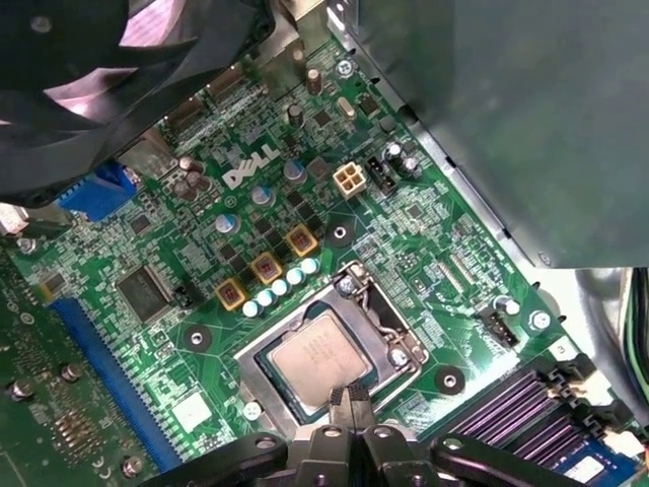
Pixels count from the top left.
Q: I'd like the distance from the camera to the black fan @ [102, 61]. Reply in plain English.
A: Around 9.4 cm.
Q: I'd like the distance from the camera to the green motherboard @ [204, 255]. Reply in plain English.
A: Around 17.4 cm.
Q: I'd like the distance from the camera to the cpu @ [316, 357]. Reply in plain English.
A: Around 16.2 cm.
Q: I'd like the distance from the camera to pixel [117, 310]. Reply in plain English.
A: Around 17.4 cm.
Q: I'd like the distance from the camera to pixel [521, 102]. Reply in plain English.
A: Around 11.0 cm.
